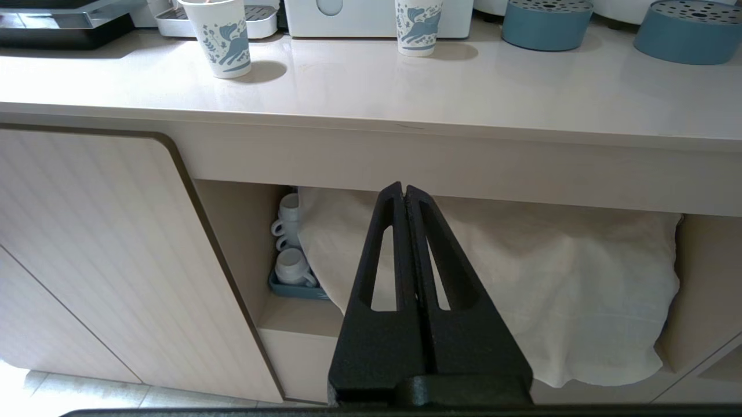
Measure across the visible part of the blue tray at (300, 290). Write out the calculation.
Actual size ≈ 12.7 cm
Endpoints: (268, 280), (325, 299)
Size in pixels = √((325 − 268)² + (299 − 280)²) = 60 px
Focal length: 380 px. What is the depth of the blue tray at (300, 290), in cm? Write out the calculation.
Distance = focal length × actual size ÷ size in pixels = 380 × 12.7 ÷ 60 = 80.4 cm
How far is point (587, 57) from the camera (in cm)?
52.9
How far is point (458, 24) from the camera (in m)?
0.565
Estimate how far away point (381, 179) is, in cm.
45.9
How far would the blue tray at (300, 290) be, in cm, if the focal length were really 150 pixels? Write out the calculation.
Distance = focal length × actual size ÷ size in pixels = 150 × 12.7 ÷ 60 = 31.8 cm
